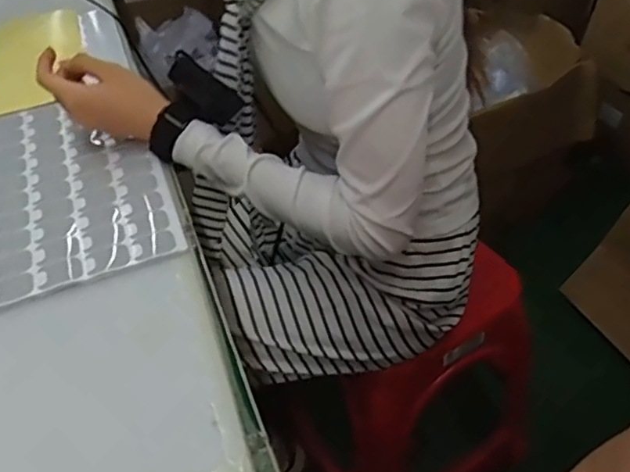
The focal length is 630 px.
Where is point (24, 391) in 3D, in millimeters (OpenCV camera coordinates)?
(-200, 107, 433)

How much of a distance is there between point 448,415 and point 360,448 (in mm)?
204

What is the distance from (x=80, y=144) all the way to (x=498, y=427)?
0.84 meters

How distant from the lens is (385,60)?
45.2 centimetres

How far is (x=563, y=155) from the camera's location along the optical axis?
155.2 cm

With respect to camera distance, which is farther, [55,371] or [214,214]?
[214,214]

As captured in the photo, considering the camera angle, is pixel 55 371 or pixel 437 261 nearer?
pixel 55 371

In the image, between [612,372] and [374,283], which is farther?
[612,372]

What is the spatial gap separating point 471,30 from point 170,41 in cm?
77.3

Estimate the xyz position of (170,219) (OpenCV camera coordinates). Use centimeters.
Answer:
(-12.1, -1.4, 52.2)

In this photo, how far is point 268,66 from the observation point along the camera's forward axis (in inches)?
22.64

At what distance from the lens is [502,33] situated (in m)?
1.51

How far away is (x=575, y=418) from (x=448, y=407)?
248mm

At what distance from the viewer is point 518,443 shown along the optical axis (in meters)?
1.10

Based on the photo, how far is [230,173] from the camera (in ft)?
1.85

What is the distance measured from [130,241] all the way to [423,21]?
283 mm

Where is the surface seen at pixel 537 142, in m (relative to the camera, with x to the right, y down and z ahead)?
(0.521, -0.220, 1.462)

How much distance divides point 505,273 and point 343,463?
0.38 meters

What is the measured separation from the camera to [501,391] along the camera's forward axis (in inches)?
43.36

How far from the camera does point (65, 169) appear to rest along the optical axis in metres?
0.58

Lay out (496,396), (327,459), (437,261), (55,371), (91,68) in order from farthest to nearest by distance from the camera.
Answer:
(496,396) → (327,459) → (437,261) → (91,68) → (55,371)

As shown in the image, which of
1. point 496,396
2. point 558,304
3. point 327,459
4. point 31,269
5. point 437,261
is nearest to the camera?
point 31,269

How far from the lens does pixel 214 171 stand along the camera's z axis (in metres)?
0.57
